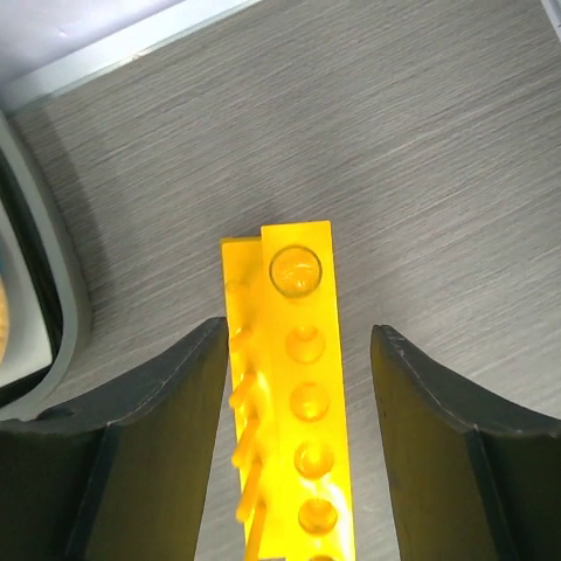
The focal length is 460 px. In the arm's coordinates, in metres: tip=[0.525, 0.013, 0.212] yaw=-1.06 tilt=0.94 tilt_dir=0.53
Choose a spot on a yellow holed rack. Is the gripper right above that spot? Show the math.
Yellow holed rack: at (295, 511)
Spot straight below the gripper: (305, 324)
Offset right in the image ≈ -0.004 m
Offset up in the image ≈ -0.103 m
Image right, in the arm's axes = (cos(yaw), sin(yaw)) = (cos(-1.06), sin(-1.06)) = (0.489, -0.872)
Image up, in the arm's axes = (-sin(yaw), cos(yaw)) = (0.872, 0.489)
Move = offset right * image right + offset up * image up = -0.004 * (0.489, -0.872) + (-0.103) * (0.872, 0.489) = (-0.092, -0.047) m
New position = tip + move = (0.525, 0.013) + (-0.092, -0.047) = (0.433, -0.034) m
Length of the move = sqrt((-0.092)^2 + (-0.047)^2) = 0.103 m
Lined up (within 0.02 m)? 0.103 >= 0.02, so no
